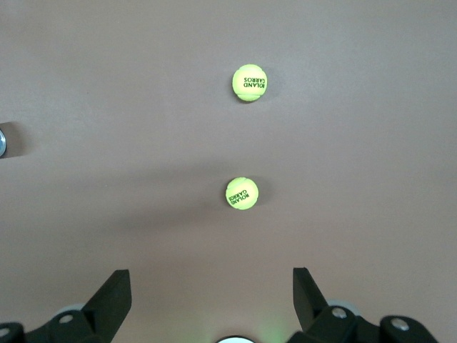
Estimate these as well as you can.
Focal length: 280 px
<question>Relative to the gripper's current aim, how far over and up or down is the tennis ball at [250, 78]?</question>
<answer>To center the tennis ball at [250, 78] on the tool axis, the gripper moves 5.2 centimeters right and 19.3 centimeters up.</answer>
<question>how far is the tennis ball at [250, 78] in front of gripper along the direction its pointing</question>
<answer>Measured along the approach axis, the fingertips are short of the tennis ball at [250, 78] by 37.3 centimeters.</answer>
